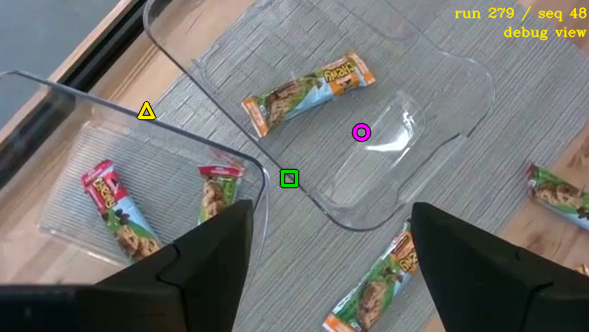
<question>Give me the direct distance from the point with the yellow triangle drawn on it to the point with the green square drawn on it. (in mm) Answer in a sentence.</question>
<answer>A string stretched from the point with the yellow triangle drawn on it to the point with the green square drawn on it would measure 170mm.</answer>
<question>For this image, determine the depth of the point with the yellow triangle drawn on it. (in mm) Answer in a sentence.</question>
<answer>Along the camera's viewing axis, the point with the yellow triangle drawn on it is 373mm out.</answer>
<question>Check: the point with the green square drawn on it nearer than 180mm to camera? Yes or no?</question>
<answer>No</answer>
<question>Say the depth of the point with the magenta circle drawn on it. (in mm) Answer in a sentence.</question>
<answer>The picture puts the point with the magenta circle drawn on it at a depth of 364mm.</answer>
